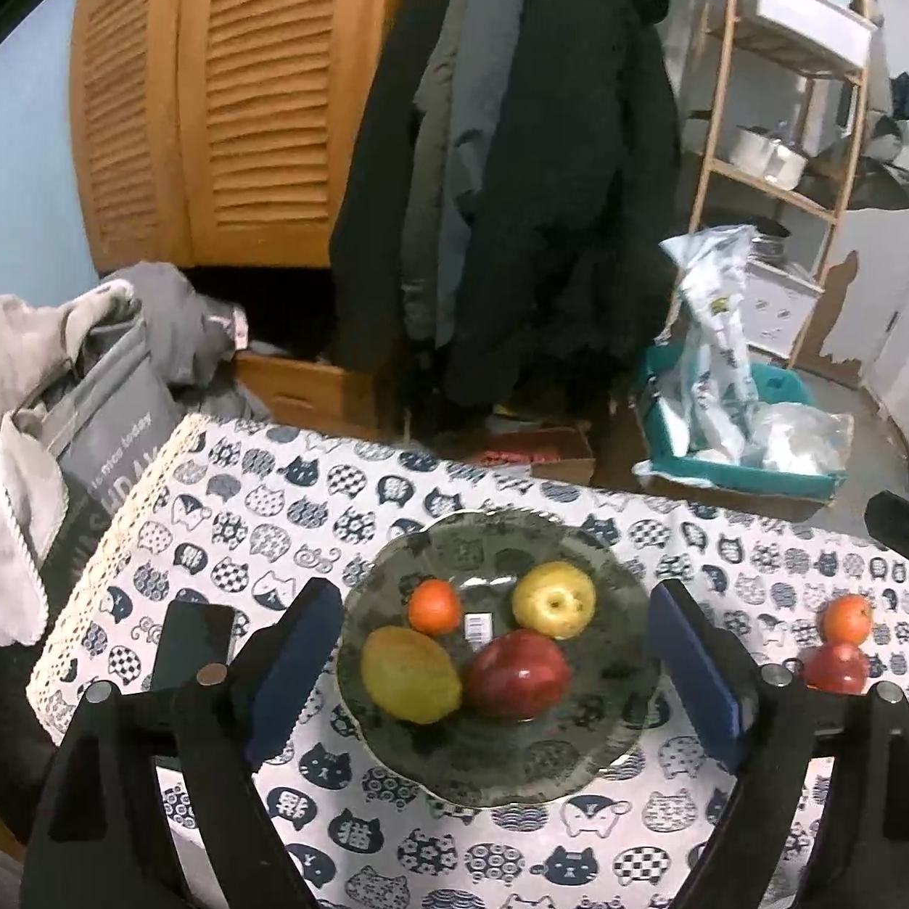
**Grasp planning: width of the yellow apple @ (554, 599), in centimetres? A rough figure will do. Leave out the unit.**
6

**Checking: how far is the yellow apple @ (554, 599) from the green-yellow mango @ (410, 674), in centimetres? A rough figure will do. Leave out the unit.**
11

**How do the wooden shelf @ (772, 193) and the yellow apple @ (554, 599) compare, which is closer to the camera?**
yellow apple

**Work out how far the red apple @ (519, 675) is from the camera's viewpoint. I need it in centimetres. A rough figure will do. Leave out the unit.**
27

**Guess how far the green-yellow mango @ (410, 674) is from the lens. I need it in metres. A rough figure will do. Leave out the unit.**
0.27

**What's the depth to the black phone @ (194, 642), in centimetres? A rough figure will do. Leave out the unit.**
30

